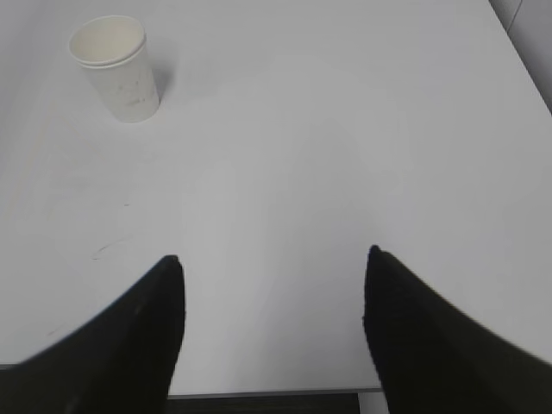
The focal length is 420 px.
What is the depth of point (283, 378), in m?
0.308
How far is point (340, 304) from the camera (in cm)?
33.6
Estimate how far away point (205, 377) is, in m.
0.310
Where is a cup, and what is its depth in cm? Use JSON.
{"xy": [108, 47], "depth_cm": 44.6}
